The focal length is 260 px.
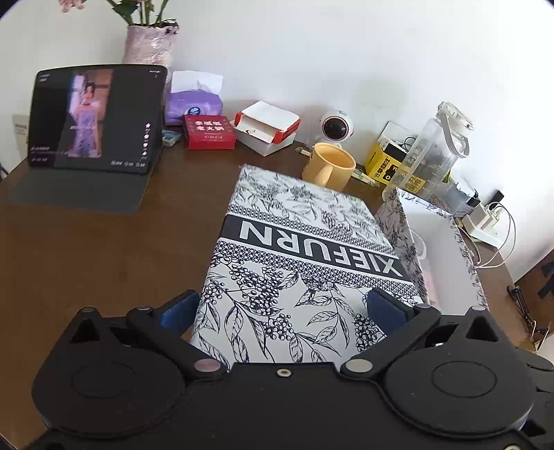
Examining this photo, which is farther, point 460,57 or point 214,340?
point 460,57

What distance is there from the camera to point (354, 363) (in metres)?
0.061

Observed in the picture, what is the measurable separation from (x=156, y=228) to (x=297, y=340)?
296 mm

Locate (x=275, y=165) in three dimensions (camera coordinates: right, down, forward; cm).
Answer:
(-1.9, -13.0, 53.1)

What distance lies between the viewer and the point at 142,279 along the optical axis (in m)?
0.282

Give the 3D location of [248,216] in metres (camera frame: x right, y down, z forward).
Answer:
(-0.026, -0.008, 0.185)

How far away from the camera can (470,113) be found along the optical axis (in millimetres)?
503

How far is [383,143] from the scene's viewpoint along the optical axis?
1.878 ft

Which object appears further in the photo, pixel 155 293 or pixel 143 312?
pixel 155 293

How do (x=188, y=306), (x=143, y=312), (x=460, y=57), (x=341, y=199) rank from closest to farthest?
(x=143, y=312) < (x=188, y=306) < (x=341, y=199) < (x=460, y=57)

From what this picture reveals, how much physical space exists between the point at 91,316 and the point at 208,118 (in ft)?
1.667

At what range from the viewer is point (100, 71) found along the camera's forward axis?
0.283m

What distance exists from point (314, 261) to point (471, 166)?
71.8 cm

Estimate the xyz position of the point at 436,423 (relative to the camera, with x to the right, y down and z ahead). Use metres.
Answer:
(0.031, 0.040, 0.035)

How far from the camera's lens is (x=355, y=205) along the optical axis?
10.34 inches

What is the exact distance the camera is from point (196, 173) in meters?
0.444

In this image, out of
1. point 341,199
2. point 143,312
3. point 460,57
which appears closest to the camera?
point 143,312

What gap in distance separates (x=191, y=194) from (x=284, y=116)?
269 mm

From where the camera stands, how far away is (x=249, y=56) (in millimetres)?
480

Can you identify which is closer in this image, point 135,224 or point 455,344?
point 455,344

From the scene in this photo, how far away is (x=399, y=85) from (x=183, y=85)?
50.7 centimetres

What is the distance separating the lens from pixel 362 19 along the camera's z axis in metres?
0.399

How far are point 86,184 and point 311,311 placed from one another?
1.354ft
